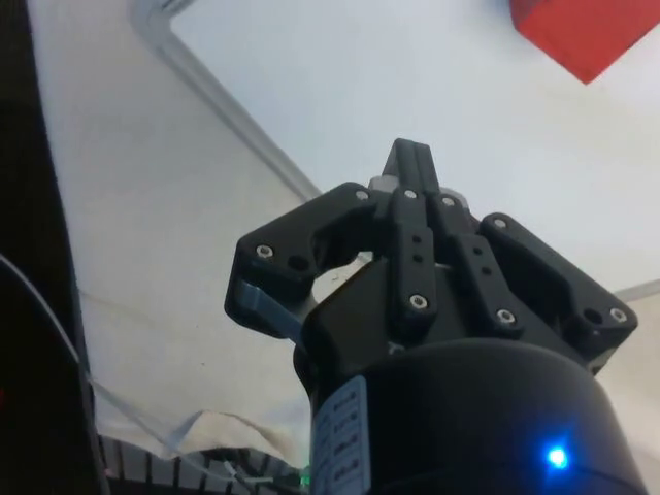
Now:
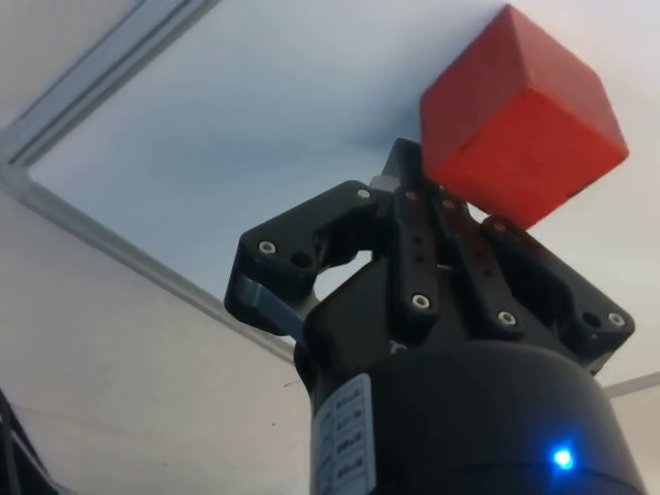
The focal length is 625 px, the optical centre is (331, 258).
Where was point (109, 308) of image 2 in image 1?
[197, 176]
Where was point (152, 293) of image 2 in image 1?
[238, 161]
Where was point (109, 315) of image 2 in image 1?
[195, 183]
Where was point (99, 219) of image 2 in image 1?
[214, 75]
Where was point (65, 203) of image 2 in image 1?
[188, 56]
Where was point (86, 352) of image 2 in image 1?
[163, 224]
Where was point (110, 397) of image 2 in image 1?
[172, 279]
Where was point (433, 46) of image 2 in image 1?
out of view
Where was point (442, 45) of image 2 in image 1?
out of view
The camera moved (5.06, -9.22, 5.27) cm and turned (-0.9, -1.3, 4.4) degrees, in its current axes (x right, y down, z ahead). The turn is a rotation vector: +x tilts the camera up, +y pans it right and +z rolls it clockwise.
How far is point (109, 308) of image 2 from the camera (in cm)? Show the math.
Match in image 1: (197, 176)
Lens distortion: small
Corrected for the turn = (197, 176) rotated by (0.9, 1.3, -4.4) degrees = (205, 176)
Shift in y = 176 − 308 = -132 px
Pixels from centre = 176 − 258 = -82 px
Depth = (focal length × move down − pixels from centre × move ahead) / shift = (625 × (-9.22) − (-82) × 5.27) / (-132) = (-5762.5 − (-432.14)) / (-132) = -5330.36 / (-132) = 40.4 cm
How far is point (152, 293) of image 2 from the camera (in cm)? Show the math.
Match in image 1: (238, 161)
Lens distortion: small
Corrected for the turn = (238, 161) rotated by (0.9, 1.3, -4.4) degrees = (245, 158)
Shift in y = 158 − 293 = -135 px
Pixels from centre = 158 − 258 = -100 px
Depth = (focal length × move down − pixels from centre × move ahead) / shift = (625 × (-9.22) − (-100) × 5.27) / (-135) = (-5762.5 − (-527)) / (-135) = -5235.5 / (-135) = 38.8 cm
